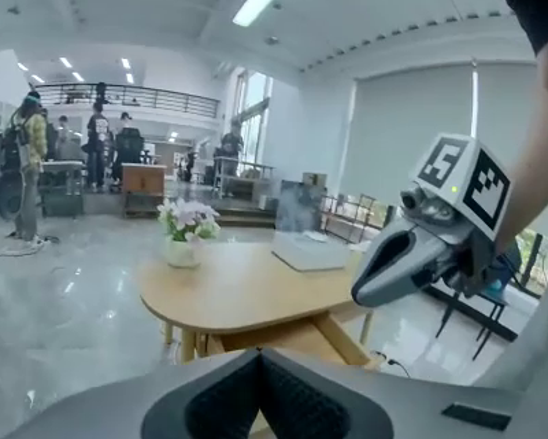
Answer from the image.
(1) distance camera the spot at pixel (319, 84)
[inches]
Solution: 134.1 in or so.
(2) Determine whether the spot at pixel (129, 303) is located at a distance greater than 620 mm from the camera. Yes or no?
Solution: Yes
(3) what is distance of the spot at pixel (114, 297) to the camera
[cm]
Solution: 96.4 cm, roughly.
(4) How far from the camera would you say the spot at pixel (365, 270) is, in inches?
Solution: Roughly 8.5 in from the viewpoint.
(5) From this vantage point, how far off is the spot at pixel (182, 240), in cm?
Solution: It's about 58.0 cm away.
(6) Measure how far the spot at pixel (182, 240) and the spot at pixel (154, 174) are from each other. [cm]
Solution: 259.6 cm
